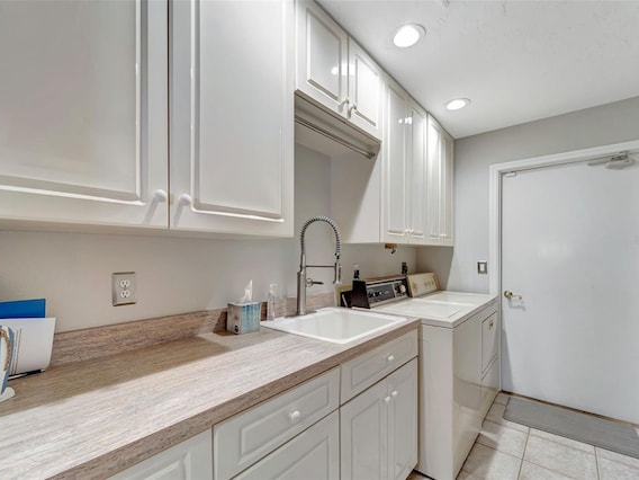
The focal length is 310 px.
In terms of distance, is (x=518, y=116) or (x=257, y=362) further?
(x=518, y=116)

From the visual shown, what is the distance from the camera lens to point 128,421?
621mm

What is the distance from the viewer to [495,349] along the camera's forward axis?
259cm

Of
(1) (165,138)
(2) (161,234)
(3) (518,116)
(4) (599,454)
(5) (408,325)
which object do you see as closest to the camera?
(1) (165,138)

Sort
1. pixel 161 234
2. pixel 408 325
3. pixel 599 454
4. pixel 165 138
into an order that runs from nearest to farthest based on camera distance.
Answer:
pixel 165 138, pixel 161 234, pixel 408 325, pixel 599 454

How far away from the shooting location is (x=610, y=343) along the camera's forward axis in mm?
2336

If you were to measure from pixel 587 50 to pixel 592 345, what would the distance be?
209 centimetres

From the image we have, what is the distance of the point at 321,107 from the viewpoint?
55.5 inches

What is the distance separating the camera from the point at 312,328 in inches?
64.7

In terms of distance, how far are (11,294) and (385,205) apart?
169 centimetres

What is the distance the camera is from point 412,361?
1638 mm

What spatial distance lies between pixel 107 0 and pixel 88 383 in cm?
98

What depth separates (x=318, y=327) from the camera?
1.68m

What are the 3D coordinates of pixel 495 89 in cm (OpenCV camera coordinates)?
(120, -103, 211)

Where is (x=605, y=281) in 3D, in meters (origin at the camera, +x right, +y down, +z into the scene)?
(2.18, 0.31, 2.36)

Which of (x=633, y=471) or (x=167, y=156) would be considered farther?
(x=633, y=471)

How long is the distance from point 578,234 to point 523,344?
101 centimetres

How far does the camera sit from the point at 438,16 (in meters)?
1.46

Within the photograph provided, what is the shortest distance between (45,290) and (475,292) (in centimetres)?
302

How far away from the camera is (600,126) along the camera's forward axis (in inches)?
93.2

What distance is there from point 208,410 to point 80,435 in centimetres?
23

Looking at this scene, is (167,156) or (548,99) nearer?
(167,156)

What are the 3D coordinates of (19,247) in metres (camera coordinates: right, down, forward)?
(-0.87, 0.02, 0.88)
